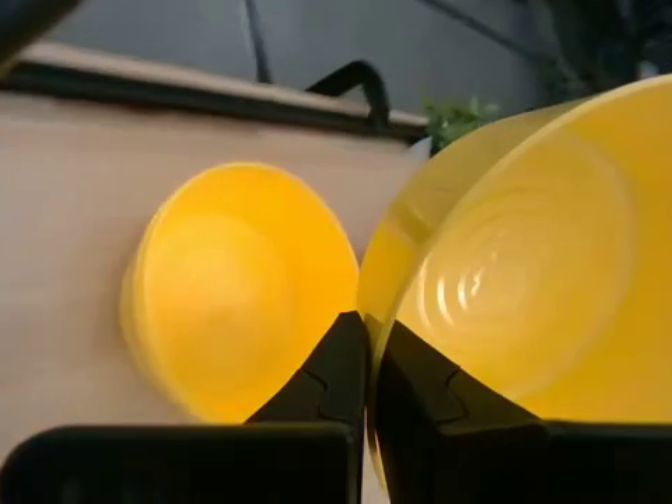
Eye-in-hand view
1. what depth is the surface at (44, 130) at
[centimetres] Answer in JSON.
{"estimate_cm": 18.8}
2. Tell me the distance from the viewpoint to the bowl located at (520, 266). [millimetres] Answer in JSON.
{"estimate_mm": 136}
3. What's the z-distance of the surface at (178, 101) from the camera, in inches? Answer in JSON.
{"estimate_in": 15.2}
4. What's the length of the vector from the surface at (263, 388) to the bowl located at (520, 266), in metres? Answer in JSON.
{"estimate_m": 0.151}
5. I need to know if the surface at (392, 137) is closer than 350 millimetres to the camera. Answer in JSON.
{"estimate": false}
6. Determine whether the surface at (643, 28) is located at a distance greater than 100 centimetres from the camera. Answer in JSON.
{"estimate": true}
